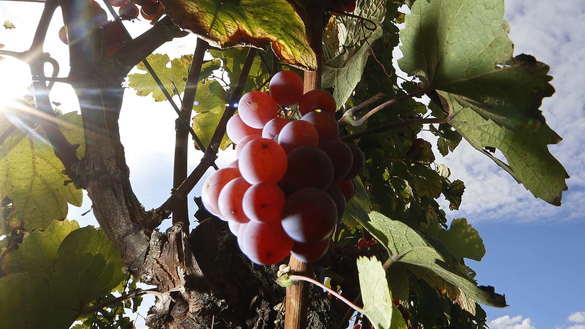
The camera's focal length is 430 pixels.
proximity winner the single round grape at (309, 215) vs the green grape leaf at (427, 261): The single round grape.
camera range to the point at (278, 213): 0.176 m.
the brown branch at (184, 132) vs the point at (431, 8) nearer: The point at (431, 8).
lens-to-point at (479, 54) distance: 0.218 m.
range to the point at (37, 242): 0.322 m.
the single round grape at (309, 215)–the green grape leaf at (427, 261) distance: 0.118 m.
